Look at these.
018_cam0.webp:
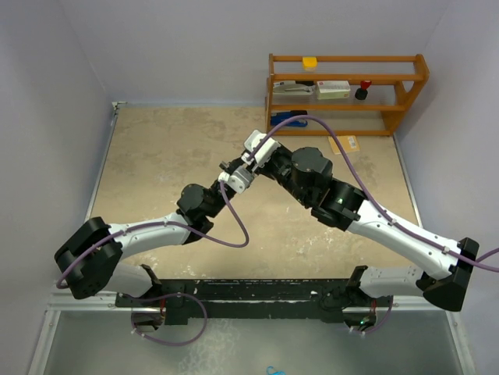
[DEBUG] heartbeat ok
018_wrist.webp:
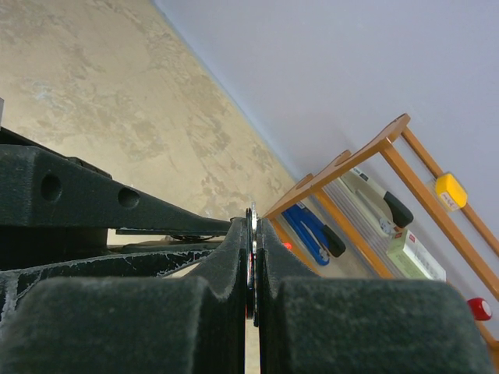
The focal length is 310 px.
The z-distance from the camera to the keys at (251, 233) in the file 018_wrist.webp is 0.12 metres.
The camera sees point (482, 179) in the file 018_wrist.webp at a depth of 0.53 metres.
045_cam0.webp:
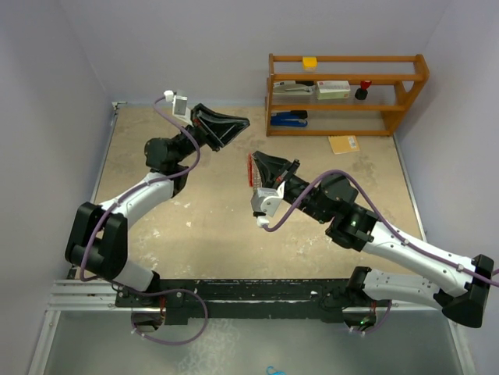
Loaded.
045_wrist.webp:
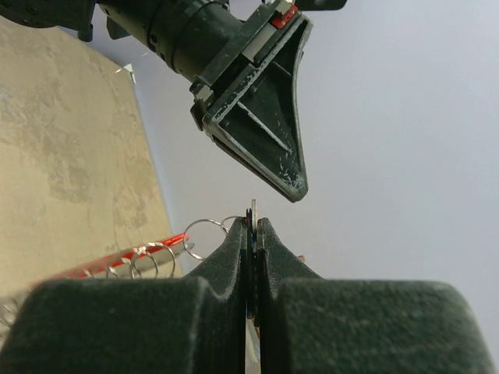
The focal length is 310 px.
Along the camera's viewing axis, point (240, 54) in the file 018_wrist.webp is 0.69 metres out.
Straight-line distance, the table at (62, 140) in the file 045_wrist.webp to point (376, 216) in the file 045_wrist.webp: 0.63 metres.
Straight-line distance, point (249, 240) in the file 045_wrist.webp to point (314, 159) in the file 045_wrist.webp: 0.61 metres.
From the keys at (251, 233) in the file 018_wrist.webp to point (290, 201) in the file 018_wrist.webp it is 0.42 metres.
